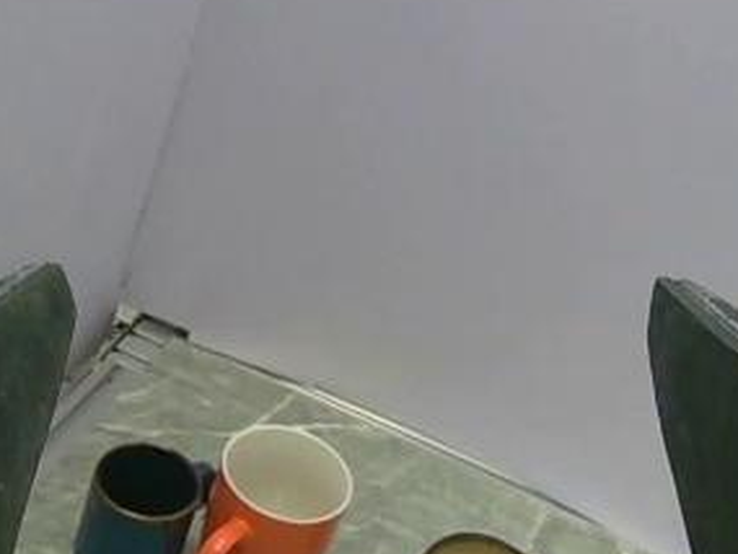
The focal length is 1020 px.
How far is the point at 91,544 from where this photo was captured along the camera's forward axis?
2.030ft

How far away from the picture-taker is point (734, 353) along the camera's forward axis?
0.368 ft

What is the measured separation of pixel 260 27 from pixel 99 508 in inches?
14.56

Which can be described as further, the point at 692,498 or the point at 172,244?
the point at 172,244

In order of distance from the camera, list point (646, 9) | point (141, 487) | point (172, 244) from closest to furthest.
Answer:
point (141, 487)
point (646, 9)
point (172, 244)

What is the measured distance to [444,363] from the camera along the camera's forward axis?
846 millimetres

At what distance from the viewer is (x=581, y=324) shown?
2.618 ft

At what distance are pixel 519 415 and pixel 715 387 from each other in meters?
0.741

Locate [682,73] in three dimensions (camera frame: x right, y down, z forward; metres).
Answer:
(0.221, -0.143, 0.698)

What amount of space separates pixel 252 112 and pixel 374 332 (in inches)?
8.17

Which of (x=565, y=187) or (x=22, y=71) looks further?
(x=565, y=187)

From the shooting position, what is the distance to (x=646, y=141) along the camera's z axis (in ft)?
2.377

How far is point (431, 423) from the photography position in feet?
2.865

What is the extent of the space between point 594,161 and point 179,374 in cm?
37.3

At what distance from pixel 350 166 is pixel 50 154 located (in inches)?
9.85

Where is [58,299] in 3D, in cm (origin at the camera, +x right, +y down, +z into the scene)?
(-4.5, 0.3, 14.9)

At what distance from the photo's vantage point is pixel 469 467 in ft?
2.831

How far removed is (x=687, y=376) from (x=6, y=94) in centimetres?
48.3

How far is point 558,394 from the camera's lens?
0.830 metres

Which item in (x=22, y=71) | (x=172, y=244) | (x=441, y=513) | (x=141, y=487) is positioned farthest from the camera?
(x=172, y=244)

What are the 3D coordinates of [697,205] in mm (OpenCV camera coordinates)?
(241, -53, 735)

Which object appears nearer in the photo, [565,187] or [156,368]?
[565,187]

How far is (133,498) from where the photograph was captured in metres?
0.641
